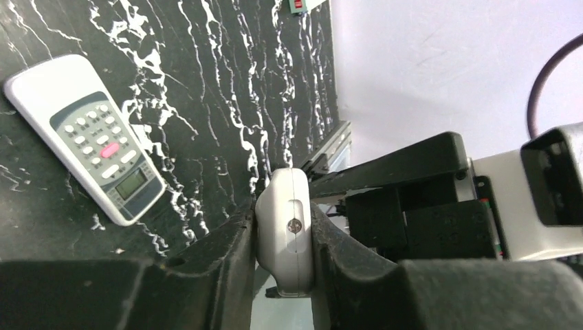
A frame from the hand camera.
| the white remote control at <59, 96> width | 5.5 centimeters |
